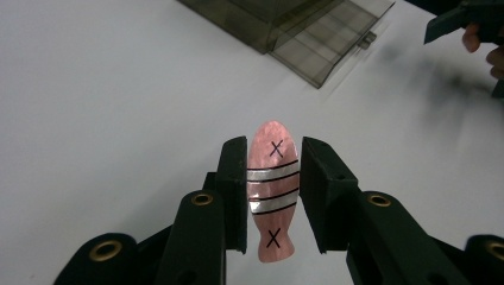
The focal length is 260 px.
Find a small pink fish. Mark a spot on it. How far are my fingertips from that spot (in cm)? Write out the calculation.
Where the fingertips would meet: pixel (274, 159), depth ≈ 11.4 cm
Small pink fish: pixel (273, 163), depth ≈ 9.9 cm
Ahead = object depth − fingertip depth = 9.9 − 11.4 = -1.5 cm
Right of the fingertips ≈ -0.1 cm
Down from the fingertips ≈ 0.0 cm
Distance = √(ahead² + right² + down²) = √((-1.5)² + (-0.1)² + 0.0²) = 1.5 cm
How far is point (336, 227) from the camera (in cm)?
7.7
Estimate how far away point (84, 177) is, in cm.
16.6
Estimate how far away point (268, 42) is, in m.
0.263
